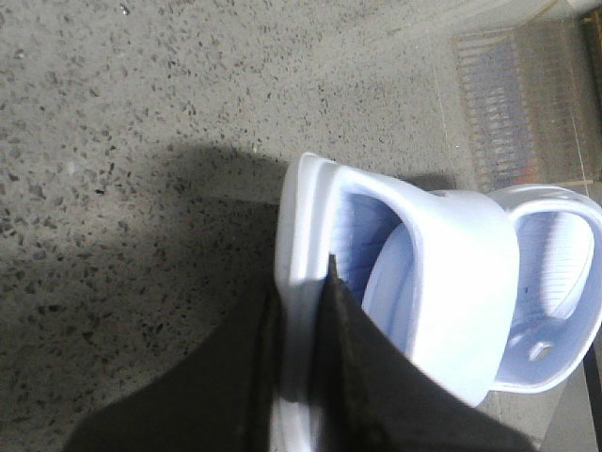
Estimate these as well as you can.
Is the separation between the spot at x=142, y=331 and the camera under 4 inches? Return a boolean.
False

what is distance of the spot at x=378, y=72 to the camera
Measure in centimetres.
Around 29.5 centimetres.

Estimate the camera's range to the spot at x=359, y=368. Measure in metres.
Depth: 0.074 metres.

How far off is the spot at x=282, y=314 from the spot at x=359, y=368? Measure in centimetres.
I get 4.0 centimetres.

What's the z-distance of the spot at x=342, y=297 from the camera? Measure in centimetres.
Maybe 10.2 centimetres.

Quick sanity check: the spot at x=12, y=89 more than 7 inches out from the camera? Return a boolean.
False

